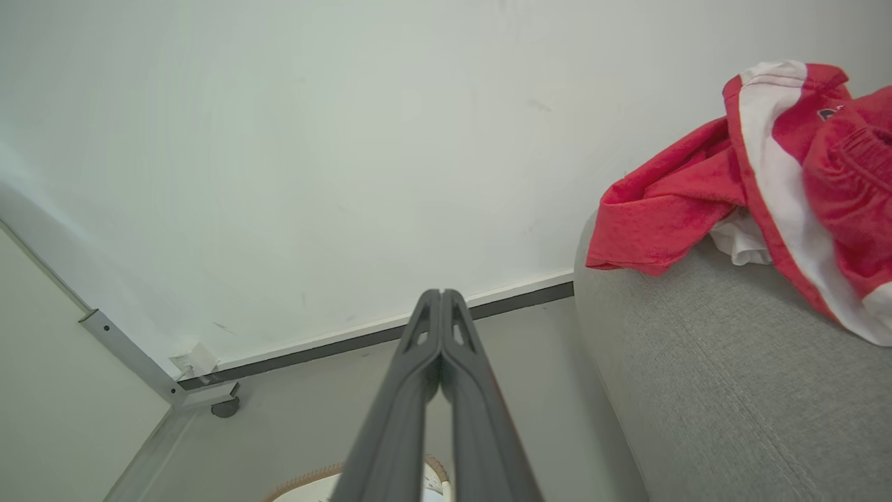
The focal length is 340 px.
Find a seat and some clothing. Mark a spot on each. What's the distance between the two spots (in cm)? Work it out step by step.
Seat: at (732, 390), depth ≈ 21.0 cm
Clothing: at (752, 195), depth ≈ 21.2 cm
Gap across the image ≈ 12.6 cm
Depth gap = 21.2 − 21.0 = 0.2 cm
Distance = √(gap across the image² + depth gap²) = √(12.6² + 0.2²) = 12.6 cm
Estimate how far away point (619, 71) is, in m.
0.549
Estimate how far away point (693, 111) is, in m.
0.576
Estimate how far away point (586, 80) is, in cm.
55.8
